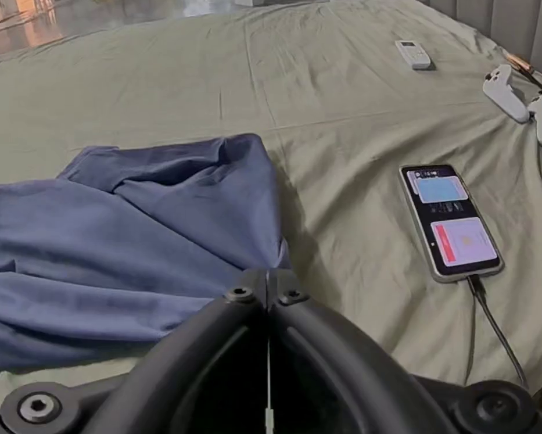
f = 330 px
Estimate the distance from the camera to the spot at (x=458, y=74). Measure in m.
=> 0.516
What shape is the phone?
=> A rectangle with rounded corners
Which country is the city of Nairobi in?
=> Kenya
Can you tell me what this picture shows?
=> A gripper is over a bed with a folded blue cloth, a phone plugged into a cable, a small white remote and a white game controller at the edge.
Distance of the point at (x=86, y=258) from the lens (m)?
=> 0.276
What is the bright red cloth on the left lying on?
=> The cloth is blue, and it's on a bed.
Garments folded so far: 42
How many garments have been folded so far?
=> 42 garments
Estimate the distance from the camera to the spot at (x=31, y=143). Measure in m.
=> 0.454
